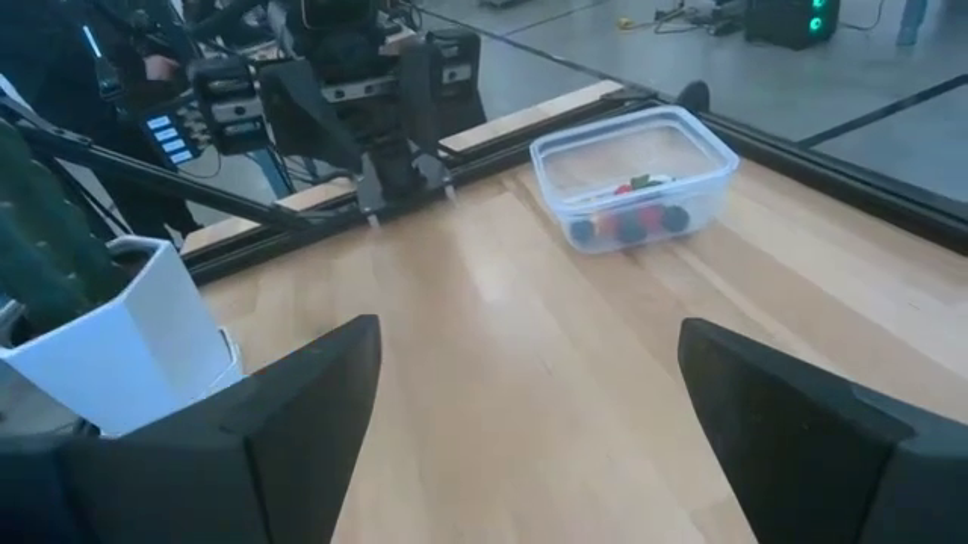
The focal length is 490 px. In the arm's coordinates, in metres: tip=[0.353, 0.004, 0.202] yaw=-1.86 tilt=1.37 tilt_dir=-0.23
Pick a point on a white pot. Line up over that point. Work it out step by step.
White pot: pixel (99, 324)
Going straight down, the gripper lands: below the picture
Gap right in the picture ≈ -0.309 m
Gap up in the picture ≈ 0.180 m
Picture right, in the arm's axes = (cos(yaw), sin(yaw)) = (cos(-1.86), sin(-1.86)) = (-0.285, -0.958)
Picture up, in the arm's axes = (-sin(yaw), cos(yaw)) = (0.958, -0.285)
Move = gap right * picture right + gap up * picture up = -0.309 * (-0.285, -0.958) + 0.180 * (0.958, -0.285) = (0.261, 0.245) m
Goal = tip + move = (0.353, 0.004) + (0.261, 0.245) = (0.614, 0.249) m
Distance to move = sqrt(0.261^2 + 0.245^2) = 0.358 m
Lined up to begin with (within 0.02 m)? 0.358 >= 0.02, so no
